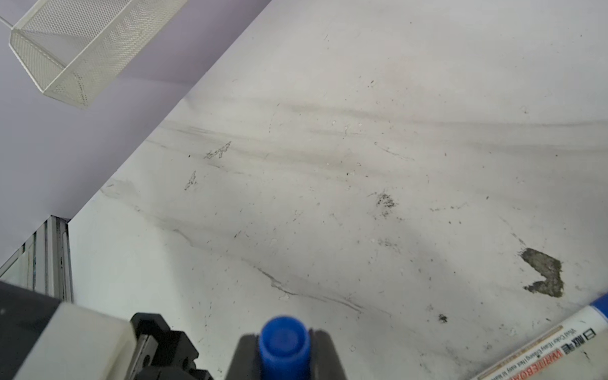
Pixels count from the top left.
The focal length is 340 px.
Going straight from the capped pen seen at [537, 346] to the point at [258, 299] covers 22 cm.
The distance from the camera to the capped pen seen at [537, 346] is 23 cm.
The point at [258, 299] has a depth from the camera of 35 cm.
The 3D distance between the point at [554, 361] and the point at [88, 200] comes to 70 cm.
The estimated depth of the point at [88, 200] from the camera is 63 cm.
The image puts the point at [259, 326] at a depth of 33 cm.
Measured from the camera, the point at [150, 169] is 53 cm away.
